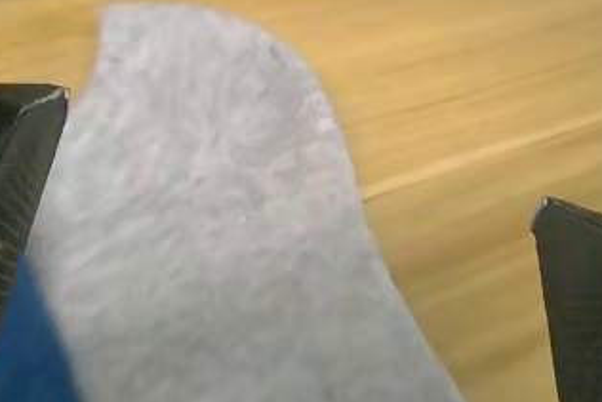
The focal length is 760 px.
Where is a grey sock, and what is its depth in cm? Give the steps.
Position in the image: (225, 296)
Edge pixels: (60, 322), (363, 218)
Span in pixels = √((363 − 60)² + (322 − 218)²) = 320 px
Real span ≈ 7.4 cm
Depth = focal length × real span / span in pixels = 760 × 7.4 / 320 = 17.6 cm
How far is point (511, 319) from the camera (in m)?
0.177
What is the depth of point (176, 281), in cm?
16.9
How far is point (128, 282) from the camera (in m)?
0.167
